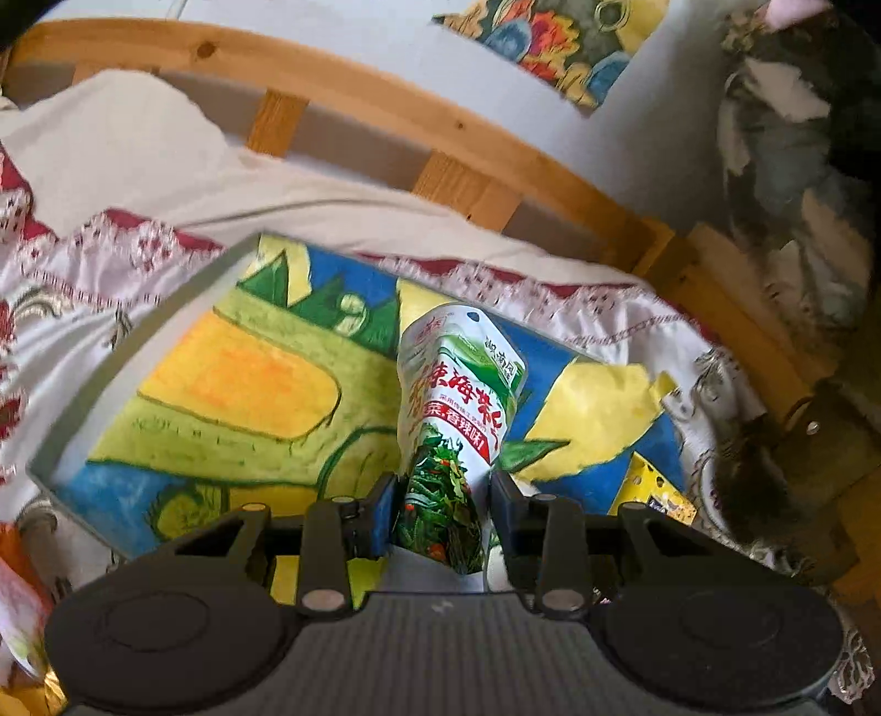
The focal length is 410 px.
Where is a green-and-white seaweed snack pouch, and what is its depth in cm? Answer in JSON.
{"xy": [460, 396], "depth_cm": 16.6}
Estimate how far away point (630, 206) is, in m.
0.521
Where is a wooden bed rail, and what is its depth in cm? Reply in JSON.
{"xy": [441, 126], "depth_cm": 36.8}
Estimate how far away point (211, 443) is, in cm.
19.2
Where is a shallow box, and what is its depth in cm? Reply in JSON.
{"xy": [141, 352], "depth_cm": 19.0}
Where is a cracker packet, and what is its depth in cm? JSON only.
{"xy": [658, 493], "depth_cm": 18.3}
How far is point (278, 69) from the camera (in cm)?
29.1
